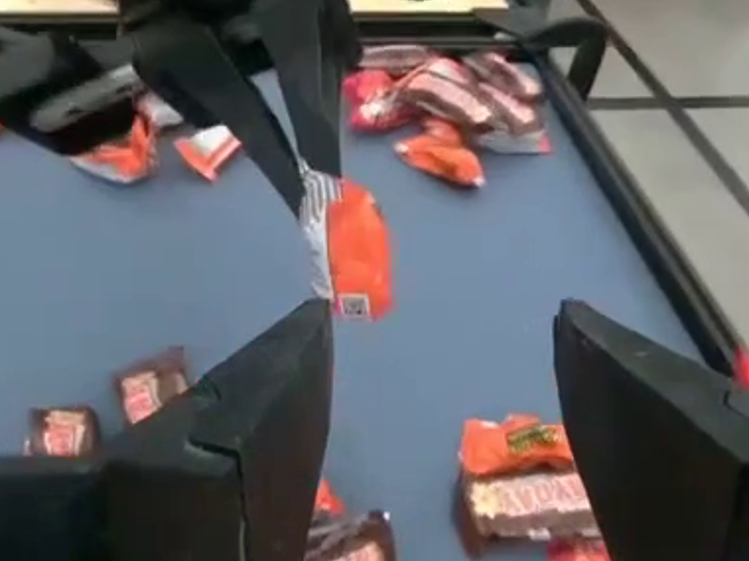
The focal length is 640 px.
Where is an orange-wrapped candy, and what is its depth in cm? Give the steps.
Position in the image: (517, 445)
Endpoints: (513, 415), (518, 470)
Span in pixels = √((518 − 513)² + (470 − 415)²) = 55 px
Real span ≈ 2.8 cm
Distance from the camera = focal length × real span / span in pixels = 640 × 2.8 / 55 = 32.6 cm
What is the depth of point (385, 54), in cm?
58.4
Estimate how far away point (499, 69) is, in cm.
58.1
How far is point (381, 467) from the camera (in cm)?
34.3
